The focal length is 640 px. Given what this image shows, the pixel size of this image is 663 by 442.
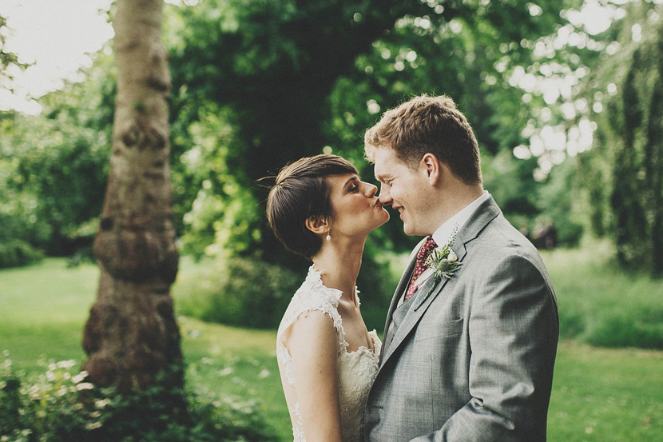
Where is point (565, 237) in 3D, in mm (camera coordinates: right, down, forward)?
(12969, 927, 34467)

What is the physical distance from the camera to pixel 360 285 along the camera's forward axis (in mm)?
13960

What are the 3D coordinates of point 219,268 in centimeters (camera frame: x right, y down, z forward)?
(-251, 107, 1458)

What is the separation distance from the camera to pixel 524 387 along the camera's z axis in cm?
183

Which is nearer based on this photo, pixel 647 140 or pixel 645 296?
pixel 647 140

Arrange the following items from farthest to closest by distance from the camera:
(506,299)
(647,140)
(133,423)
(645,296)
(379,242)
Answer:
(379,242) > (645,296) > (647,140) > (133,423) > (506,299)

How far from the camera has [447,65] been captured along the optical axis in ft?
44.3

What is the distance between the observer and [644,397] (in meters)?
8.19

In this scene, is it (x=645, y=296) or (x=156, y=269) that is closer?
(x=156, y=269)

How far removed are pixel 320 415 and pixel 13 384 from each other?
4.64m

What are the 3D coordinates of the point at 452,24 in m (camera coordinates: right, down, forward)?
(2.84, -4.62, 14.66)

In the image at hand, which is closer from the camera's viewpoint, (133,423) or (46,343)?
(133,423)

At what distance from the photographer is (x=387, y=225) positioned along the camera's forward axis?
564 inches

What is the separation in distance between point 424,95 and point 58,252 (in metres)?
41.9

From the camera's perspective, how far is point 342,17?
39.7 feet

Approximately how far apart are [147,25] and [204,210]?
916 centimetres

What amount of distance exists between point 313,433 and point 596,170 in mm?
10853

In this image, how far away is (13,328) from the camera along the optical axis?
1432cm

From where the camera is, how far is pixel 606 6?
13.2 meters

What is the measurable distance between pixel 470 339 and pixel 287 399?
97 cm

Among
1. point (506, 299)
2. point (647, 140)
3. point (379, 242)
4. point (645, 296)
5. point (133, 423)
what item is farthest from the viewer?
point (379, 242)

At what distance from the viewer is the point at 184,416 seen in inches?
247

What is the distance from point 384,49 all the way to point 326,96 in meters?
1.82
